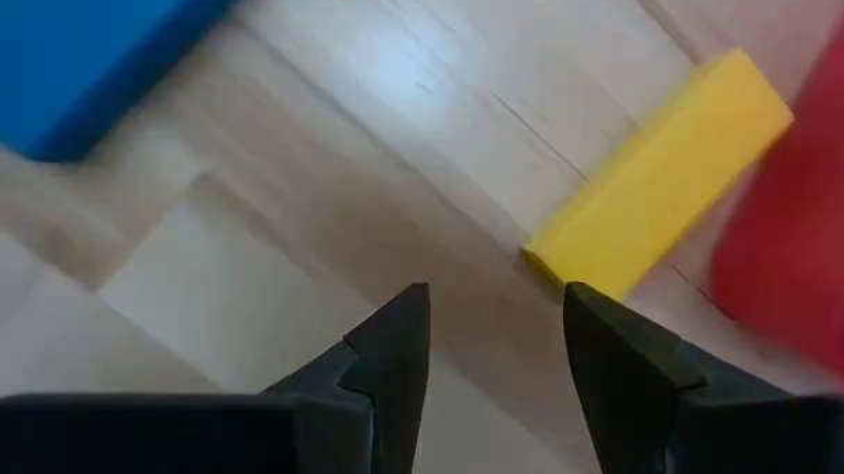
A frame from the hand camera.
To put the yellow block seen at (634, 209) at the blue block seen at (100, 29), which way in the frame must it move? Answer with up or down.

up

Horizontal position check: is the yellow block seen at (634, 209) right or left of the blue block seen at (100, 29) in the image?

right

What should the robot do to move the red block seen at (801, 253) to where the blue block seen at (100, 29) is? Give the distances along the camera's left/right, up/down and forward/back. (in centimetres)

15.9 left; 4.9 up; 1.1 back

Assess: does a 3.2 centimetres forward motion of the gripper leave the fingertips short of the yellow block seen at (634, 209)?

No.

